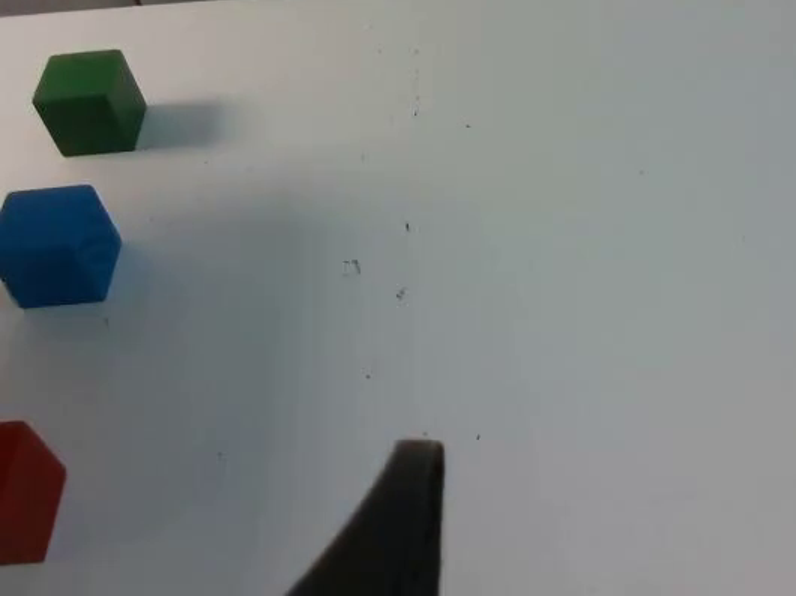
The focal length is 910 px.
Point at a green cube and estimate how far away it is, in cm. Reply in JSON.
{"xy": [90, 101], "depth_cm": 61.5}
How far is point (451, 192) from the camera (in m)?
0.600
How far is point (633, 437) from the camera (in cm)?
47.3
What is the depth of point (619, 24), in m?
0.709
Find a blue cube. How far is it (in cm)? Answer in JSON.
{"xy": [59, 246], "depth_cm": 52.4}
